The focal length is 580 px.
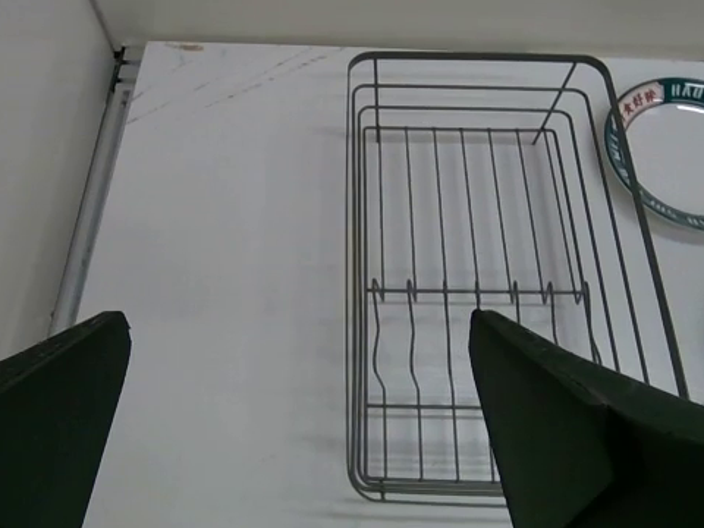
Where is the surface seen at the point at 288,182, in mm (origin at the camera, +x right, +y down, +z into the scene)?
(-69, -88, 616)

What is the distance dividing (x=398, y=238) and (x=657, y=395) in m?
0.502

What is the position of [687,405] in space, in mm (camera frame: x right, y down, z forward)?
(48, 20, 85)

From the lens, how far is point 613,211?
0.616 m

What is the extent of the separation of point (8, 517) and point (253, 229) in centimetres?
50.8

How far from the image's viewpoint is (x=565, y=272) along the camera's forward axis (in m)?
0.586

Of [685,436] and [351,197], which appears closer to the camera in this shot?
[685,436]

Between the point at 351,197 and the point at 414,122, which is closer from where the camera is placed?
the point at 351,197

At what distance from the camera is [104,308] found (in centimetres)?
55.0

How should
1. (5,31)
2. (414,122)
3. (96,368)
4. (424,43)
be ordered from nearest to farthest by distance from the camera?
(96,368)
(5,31)
(414,122)
(424,43)

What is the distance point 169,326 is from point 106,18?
15.67 inches

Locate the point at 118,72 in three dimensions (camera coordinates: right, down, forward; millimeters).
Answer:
(-294, -240, 698)

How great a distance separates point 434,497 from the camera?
0.494 m

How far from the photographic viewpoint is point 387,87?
0.673 meters

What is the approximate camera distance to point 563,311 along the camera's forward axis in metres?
0.568

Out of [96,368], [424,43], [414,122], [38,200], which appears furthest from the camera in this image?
[424,43]

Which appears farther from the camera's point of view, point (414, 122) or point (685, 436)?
point (414, 122)

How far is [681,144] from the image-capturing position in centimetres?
65.7

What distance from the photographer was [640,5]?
0.646 metres

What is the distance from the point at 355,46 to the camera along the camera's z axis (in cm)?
70.6

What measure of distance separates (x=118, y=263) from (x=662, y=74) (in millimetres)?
663

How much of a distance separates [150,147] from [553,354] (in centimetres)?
60.3

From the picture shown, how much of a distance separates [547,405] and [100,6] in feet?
2.378
